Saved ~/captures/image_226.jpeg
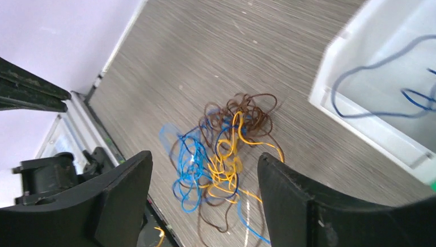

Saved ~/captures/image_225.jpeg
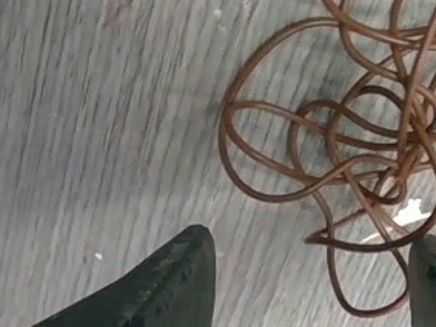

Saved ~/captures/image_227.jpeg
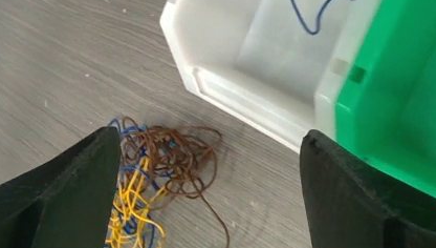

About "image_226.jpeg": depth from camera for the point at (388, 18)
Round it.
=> It's about 23 cm away.
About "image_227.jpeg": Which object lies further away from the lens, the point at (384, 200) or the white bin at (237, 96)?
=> The farther one is the white bin at (237, 96).
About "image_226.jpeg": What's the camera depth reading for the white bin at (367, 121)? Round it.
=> 22 cm.
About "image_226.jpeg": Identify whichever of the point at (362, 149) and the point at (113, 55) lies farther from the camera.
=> the point at (113, 55)
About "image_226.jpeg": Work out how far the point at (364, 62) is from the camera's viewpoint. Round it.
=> I'd say 26 cm.
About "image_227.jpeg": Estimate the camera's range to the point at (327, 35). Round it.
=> About 29 cm from the camera.
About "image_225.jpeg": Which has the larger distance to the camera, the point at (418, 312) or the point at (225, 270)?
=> The point at (225, 270) is farther.
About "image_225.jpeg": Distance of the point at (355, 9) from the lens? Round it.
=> 15 cm from the camera.
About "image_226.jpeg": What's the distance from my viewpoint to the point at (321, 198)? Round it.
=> I'd estimate 8 cm.
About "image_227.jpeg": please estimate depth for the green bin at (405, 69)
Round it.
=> 23 cm.
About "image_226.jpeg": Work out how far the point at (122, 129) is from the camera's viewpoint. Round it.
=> Somewhere near 47 cm.
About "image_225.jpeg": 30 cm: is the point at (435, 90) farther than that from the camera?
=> No.
